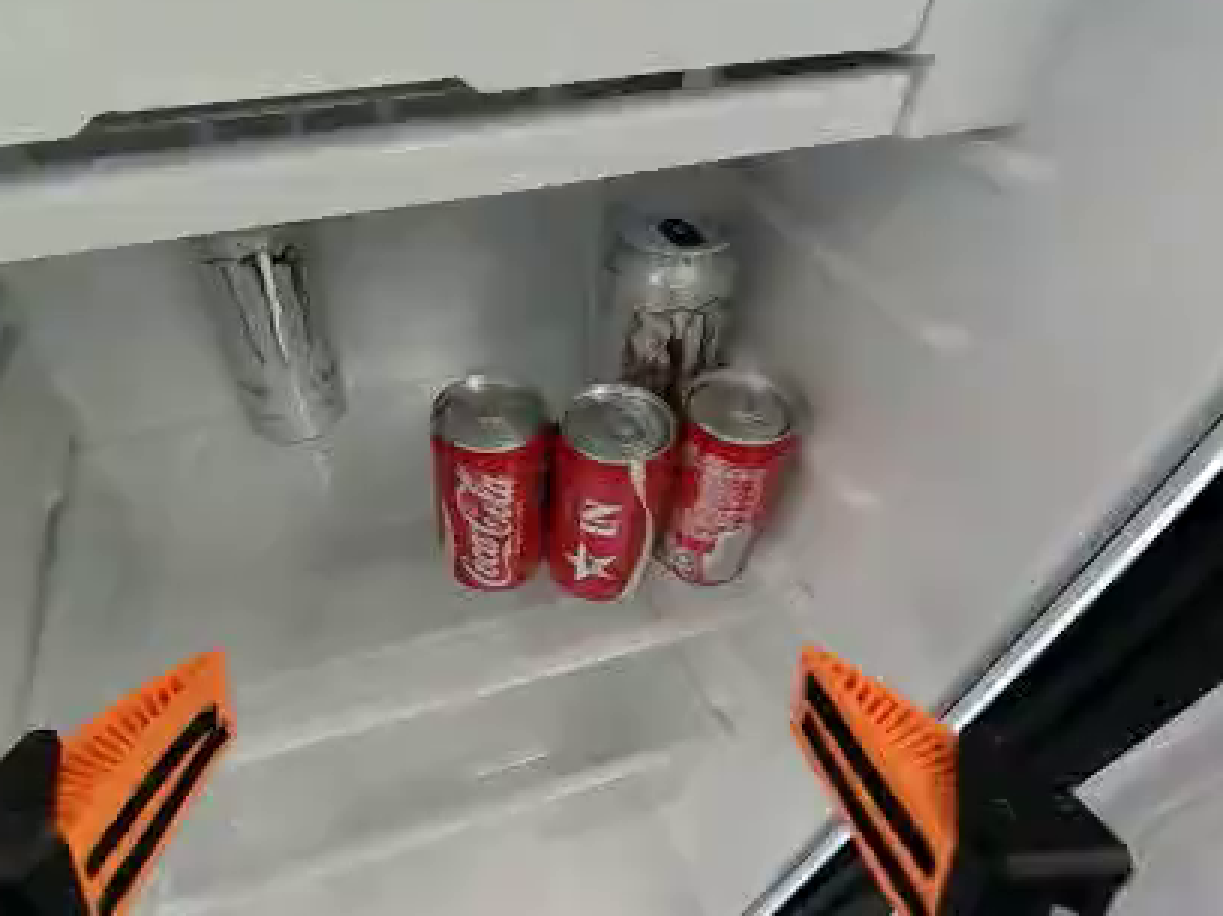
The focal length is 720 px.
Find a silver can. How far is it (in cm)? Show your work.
Position in the image: (674, 310)
Edges: (615, 306), (728, 319)
Size in pixels = sqrt((728 - 615)^2 + (319 - 306)^2) = 114 px
Physical size ≈ 5.4 cm
Distance from the camera = focal length * physical size / size in pixels = 720 * 5.4 / 114 = 34.1 cm
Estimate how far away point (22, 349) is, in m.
0.410
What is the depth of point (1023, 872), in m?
0.110
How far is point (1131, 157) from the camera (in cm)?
19.0
